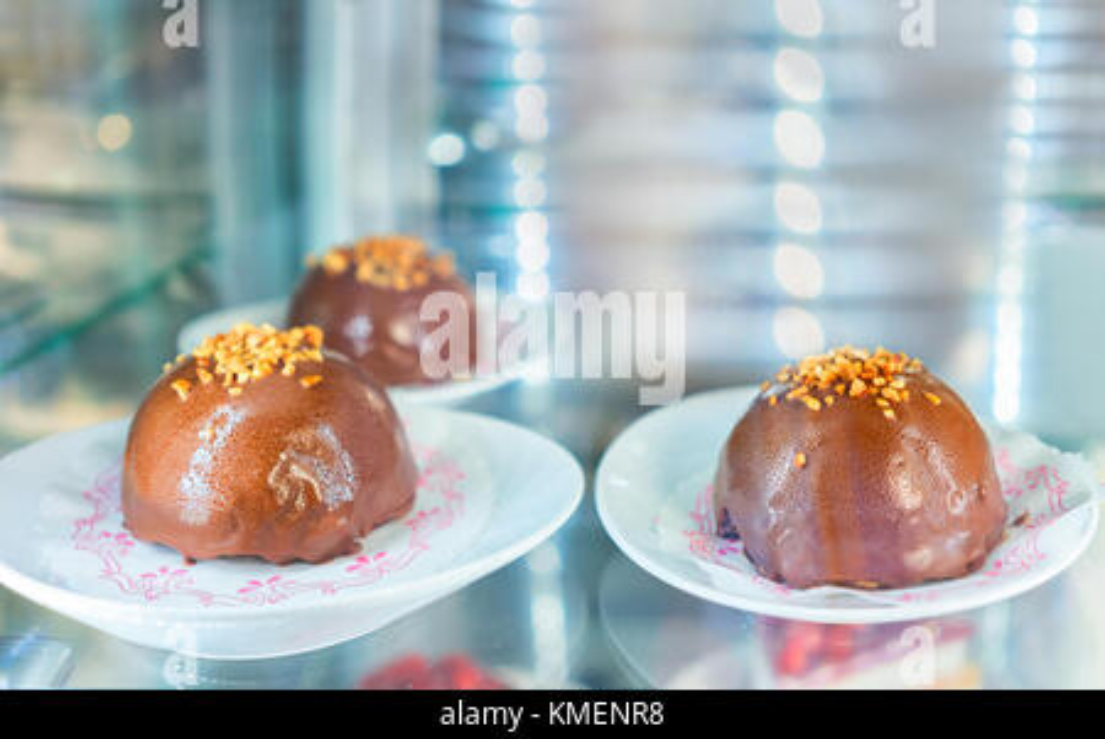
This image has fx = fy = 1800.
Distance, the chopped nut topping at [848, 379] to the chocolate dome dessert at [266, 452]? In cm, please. 15.8 cm
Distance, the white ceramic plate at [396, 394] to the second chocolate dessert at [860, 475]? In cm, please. 20.6 cm
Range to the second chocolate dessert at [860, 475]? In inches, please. 18.3 in
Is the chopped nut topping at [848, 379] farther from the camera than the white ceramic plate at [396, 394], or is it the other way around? the white ceramic plate
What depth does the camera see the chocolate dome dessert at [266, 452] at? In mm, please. 486 mm
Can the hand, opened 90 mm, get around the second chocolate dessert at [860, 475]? yep
